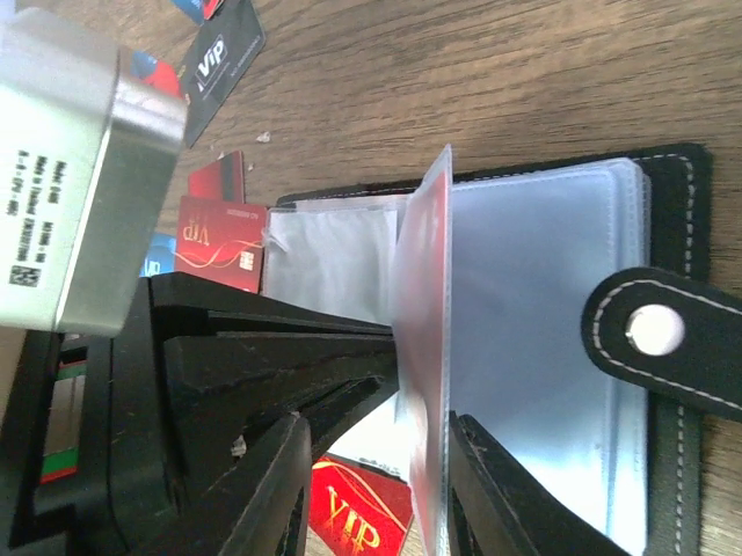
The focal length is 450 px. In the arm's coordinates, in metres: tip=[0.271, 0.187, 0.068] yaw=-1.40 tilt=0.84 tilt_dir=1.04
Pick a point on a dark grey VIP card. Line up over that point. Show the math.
Dark grey VIP card: at (230, 39)
Where the gripper would land: (420, 426)
Gap right in the picture ≈ -0.142 m
Gap up in the picture ≈ 0.169 m
Picture right, in the arm's axes = (cos(yaw), sin(yaw)) = (cos(-1.40), sin(-1.40)) = (0.170, -0.985)
Picture up, in the arm's axes = (-sin(yaw), cos(yaw)) = (0.985, 0.170)
Move = gap right × picture right + gap up × picture up = -0.142 × (0.170, -0.985) + 0.169 × (0.985, 0.170) = (0.142, 0.169) m
Goal = tip + move = (0.271, 0.187) + (0.142, 0.169) = (0.413, 0.356) m
Length of the move = √(0.142² + 0.169²) = 0.221 m
Lined up already (within 0.02 m)? 0.221 ≥ 0.02, so no
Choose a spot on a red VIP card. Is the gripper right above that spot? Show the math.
Red VIP card: at (220, 232)
Where the gripper would land: (420, 426)
Gap right in the picture ≈ -0.152 m
Gap up in the picture ≈ 0.068 m
Picture right, in the arm's axes = (cos(yaw), sin(yaw)) = (cos(-1.40), sin(-1.40)) = (0.170, -0.985)
Picture up, in the arm's axes = (-sin(yaw), cos(yaw)) = (0.985, 0.170)
Move = gap right × picture right + gap up × picture up = -0.152 × (0.170, -0.985) + 0.068 × (0.985, 0.170) = (0.041, 0.161) m
Goal = tip + move = (0.271, 0.187) + (0.041, 0.161) = (0.312, 0.348) m
Length of the move = √(0.041² + 0.161²) = 0.166 m
Lined up (within 0.02 m)? 0.166 ≥ 0.02, so no
